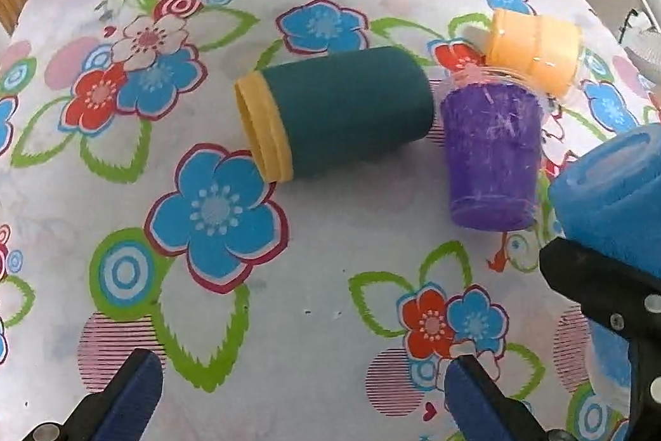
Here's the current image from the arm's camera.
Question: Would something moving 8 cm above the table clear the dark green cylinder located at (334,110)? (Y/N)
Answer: Y

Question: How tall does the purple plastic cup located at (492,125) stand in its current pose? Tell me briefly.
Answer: It's 6.9 cm tall.

